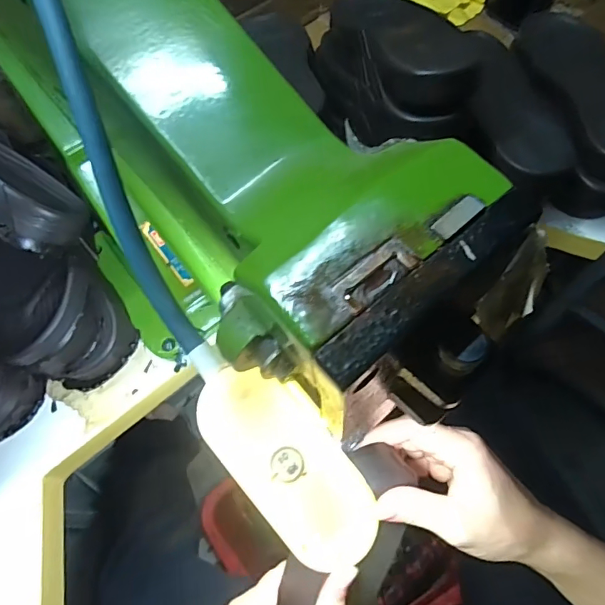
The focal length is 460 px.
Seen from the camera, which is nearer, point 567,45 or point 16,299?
point 16,299

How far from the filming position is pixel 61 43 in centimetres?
15.0

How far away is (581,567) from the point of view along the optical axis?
11.78 inches

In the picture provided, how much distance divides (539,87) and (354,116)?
0.713 feet

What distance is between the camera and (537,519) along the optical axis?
295 millimetres

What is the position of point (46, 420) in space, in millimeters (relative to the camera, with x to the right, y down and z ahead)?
(-241, 109, 464)

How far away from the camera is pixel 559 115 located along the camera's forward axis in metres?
0.47

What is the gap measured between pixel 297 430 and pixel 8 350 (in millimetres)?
357

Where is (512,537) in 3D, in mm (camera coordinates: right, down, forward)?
(130, 143, 288)

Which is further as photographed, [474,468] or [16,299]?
[16,299]

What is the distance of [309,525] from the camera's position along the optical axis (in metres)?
0.17

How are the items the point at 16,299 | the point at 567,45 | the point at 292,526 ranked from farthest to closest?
1. the point at 567,45
2. the point at 16,299
3. the point at 292,526

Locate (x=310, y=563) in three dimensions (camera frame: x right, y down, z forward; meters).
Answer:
(0.004, 0.088, 0.166)

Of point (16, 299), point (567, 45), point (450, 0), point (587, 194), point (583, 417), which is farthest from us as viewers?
point (583, 417)

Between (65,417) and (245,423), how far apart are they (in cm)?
36.5

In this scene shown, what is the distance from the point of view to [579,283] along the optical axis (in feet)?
2.66

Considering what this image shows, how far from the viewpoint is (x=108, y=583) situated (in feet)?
2.88

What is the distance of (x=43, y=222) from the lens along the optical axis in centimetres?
38.8

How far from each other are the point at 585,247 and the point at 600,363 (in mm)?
649

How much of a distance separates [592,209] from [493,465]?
351 millimetres

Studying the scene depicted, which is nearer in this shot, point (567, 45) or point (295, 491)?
point (295, 491)

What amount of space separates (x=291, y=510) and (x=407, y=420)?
6.57 inches

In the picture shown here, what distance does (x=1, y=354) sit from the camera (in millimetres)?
419
